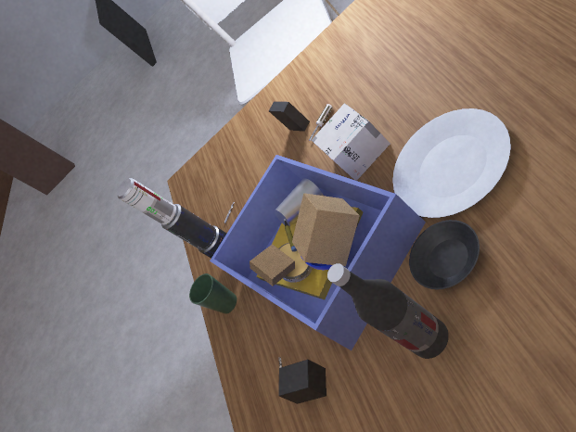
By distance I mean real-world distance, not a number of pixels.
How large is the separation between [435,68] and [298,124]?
0.39m

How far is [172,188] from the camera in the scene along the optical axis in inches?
75.99

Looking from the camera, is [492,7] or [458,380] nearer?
[458,380]

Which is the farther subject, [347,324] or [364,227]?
[364,227]

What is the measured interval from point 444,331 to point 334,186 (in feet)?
1.44

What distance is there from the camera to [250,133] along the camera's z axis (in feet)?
5.88

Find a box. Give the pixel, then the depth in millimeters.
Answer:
(302, 382), 1154 millimeters

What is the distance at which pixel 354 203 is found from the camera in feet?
4.51

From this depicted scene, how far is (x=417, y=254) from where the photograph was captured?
1.18 metres

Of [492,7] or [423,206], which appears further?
[492,7]

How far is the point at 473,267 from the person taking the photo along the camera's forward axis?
1.07 metres

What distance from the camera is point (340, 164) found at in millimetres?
1363

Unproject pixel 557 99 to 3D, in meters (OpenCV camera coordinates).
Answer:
(0.526, -0.227, 1.158)

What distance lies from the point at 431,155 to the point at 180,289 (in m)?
1.66

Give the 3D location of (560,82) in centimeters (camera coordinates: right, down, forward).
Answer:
(53.8, -26.3, 117.2)

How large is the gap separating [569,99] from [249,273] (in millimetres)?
811

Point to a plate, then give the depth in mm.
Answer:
(444,254), 1153 mm

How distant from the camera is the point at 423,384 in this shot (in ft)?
3.48

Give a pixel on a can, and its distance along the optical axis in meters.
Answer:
[147,201], 1.339 meters

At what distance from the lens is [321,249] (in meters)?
1.18
